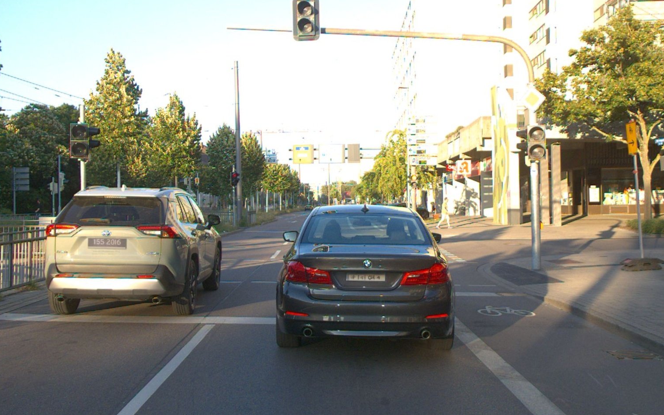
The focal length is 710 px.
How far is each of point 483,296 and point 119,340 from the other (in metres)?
6.14

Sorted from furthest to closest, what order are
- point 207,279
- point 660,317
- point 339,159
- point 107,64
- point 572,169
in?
point 339,159 > point 572,169 > point 107,64 > point 207,279 > point 660,317

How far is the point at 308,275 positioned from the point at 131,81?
20886 millimetres

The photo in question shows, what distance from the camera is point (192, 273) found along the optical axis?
961 centimetres

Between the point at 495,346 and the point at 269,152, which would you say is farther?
the point at 269,152

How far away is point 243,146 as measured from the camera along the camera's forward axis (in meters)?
52.7

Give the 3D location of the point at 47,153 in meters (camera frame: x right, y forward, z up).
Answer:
(-30.57, 75.91, 5.47)

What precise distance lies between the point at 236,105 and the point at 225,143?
6.86 meters

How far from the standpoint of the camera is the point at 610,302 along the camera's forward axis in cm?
970

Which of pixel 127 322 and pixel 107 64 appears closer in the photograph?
pixel 127 322

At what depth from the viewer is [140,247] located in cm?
859

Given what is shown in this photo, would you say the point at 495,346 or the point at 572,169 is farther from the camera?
the point at 572,169

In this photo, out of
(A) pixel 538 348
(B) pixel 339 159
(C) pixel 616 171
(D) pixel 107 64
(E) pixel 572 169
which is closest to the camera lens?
(A) pixel 538 348

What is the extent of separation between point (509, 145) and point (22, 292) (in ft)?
110

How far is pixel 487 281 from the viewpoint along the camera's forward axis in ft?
45.0

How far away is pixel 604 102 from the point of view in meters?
32.1

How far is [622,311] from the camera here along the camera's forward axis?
30.4ft

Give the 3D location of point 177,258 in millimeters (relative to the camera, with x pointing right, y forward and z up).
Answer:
(-1926, 8818, -603)

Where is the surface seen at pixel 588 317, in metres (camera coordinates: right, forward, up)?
(3.46, 9.57, -1.41)

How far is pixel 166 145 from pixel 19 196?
156 ft

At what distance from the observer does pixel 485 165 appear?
54.0m

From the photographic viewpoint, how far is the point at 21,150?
235 ft

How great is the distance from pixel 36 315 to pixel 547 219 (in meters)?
33.9
